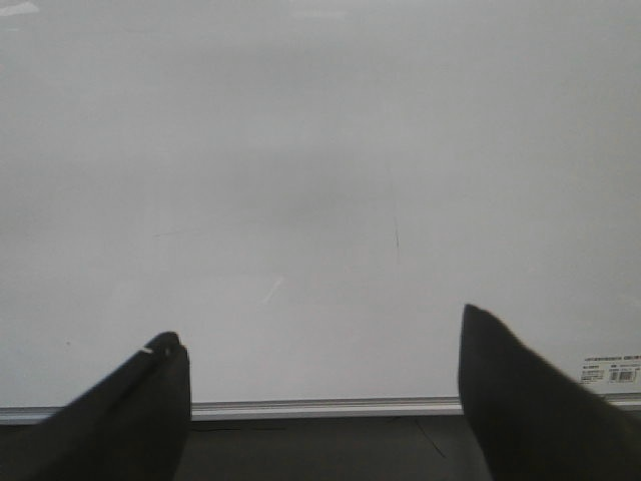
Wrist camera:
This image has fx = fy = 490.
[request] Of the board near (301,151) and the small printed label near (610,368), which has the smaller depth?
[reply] The board
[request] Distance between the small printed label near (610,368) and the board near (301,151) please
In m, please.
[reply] 0.307 m
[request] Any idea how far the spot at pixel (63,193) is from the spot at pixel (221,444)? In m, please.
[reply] 0.851 m
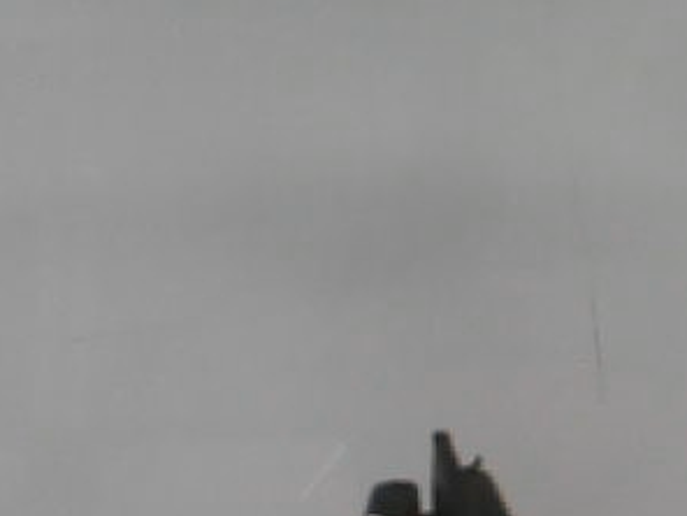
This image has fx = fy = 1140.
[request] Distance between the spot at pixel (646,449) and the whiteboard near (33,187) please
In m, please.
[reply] 0.227 m
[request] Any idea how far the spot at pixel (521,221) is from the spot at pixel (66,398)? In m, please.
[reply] 0.169 m
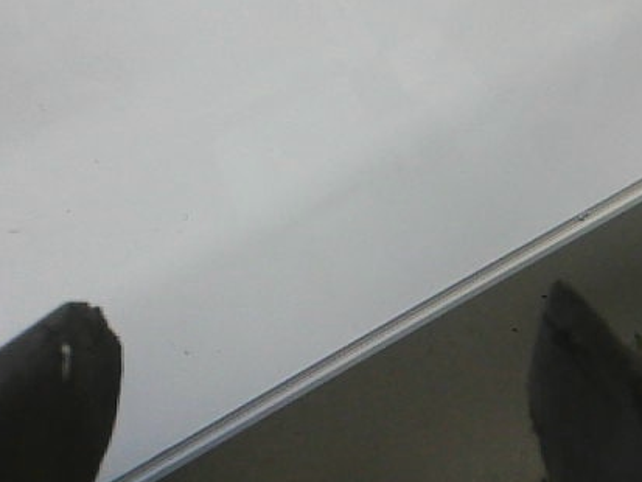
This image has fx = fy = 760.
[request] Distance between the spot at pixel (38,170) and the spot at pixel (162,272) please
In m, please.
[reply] 0.083 m
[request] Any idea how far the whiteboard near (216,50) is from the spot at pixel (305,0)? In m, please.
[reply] 0.045 m
